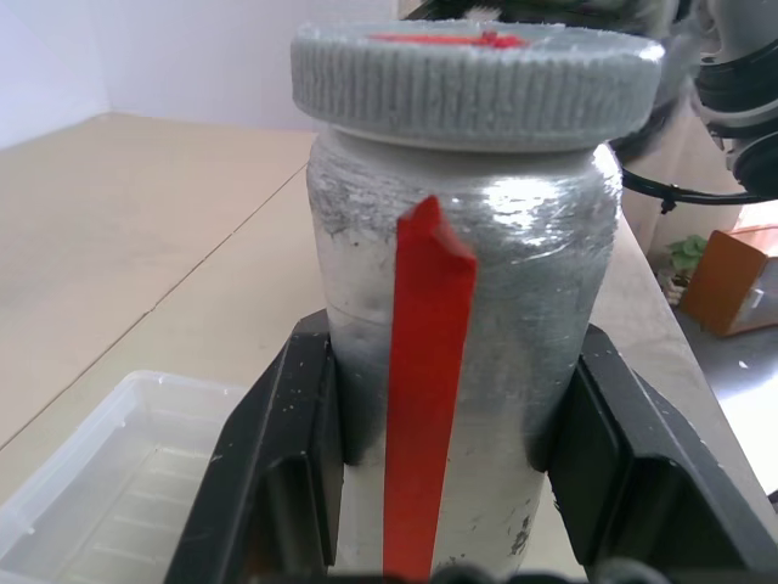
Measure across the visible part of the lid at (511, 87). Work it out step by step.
Real size: about 4.6 cm
Edge pixels: (293, 77), (654, 95)
Apparent size = sqrt((654 - 293)^2 + (95 - 77)^2) = 361 px
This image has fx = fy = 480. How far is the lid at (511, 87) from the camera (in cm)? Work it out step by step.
Distance = focal length * real size / apparent size = 480 * 4.6 / 361 = 6.1 cm
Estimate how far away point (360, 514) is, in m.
0.091
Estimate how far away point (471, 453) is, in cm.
7.0
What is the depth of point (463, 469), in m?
0.072
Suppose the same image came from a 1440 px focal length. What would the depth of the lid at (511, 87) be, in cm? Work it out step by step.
Distance = focal length * real size / apparent size = 1440 * 4.6 / 361 = 18.3 cm
